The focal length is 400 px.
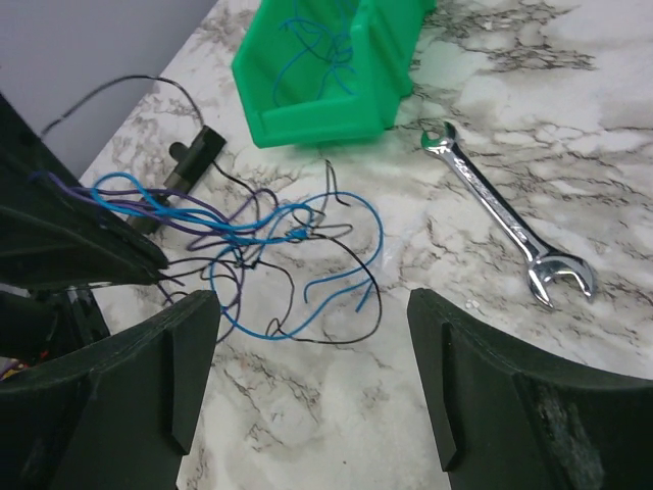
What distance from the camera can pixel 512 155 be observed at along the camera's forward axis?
243mm

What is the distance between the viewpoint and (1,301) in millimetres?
388

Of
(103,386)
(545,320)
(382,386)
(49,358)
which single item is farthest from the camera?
(49,358)

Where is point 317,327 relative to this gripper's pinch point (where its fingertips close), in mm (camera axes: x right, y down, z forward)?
(-1, 33, 116)

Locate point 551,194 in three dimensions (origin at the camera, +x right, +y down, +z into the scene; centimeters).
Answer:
(12.4, -2.9, 22.1)

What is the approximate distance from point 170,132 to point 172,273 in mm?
213

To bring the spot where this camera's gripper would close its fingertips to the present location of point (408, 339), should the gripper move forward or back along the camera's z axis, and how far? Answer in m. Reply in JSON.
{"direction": "forward", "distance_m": 0.081}

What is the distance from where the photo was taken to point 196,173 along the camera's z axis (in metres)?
0.409

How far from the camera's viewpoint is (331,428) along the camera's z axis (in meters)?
0.232

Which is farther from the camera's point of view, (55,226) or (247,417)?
(247,417)

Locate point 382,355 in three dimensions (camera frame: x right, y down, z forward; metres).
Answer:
(0.031, 0.063, 0.234)

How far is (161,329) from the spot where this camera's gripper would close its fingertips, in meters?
0.060

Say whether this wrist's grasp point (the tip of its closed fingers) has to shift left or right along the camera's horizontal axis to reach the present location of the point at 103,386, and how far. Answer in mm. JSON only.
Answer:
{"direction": "left", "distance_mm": 36}

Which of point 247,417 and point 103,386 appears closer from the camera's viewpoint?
point 103,386

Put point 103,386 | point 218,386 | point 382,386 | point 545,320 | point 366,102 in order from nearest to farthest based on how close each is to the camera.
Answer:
point 103,386
point 545,320
point 382,386
point 366,102
point 218,386

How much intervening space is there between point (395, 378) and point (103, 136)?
0.630 metres

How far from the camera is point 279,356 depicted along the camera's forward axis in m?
0.272

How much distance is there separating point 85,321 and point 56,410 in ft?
1.344

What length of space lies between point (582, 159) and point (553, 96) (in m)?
0.051

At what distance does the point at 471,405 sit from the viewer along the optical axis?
87 mm

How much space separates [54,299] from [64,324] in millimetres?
55

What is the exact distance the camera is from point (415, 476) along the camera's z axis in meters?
0.199

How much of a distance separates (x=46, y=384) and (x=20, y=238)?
0.162 meters

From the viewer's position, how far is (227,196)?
37.8 centimetres

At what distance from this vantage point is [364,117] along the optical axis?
0.886 ft

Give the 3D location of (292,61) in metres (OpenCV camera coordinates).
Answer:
(-0.032, -0.160, 0.345)

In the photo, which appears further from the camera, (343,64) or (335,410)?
(343,64)
